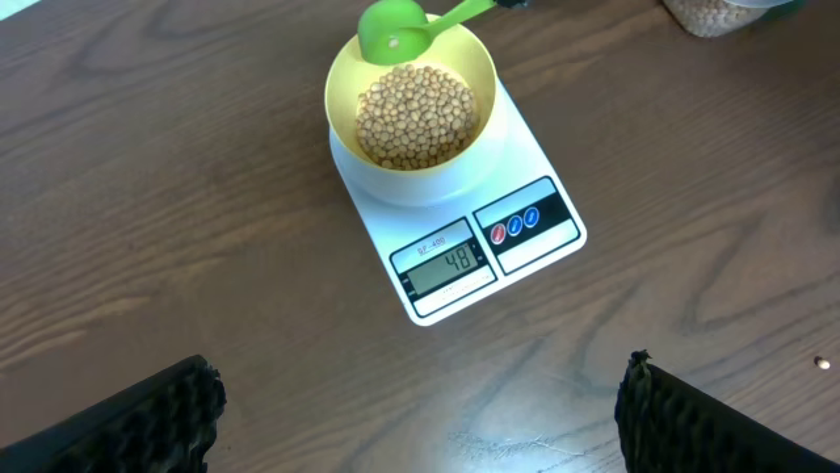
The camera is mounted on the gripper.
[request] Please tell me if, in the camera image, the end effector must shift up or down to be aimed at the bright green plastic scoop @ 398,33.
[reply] Up.
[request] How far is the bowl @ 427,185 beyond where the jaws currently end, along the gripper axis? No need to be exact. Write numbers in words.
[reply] Twenty-two centimetres.
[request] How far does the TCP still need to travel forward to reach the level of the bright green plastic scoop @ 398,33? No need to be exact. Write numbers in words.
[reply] Twenty centimetres.
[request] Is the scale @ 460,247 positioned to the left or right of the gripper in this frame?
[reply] Right.
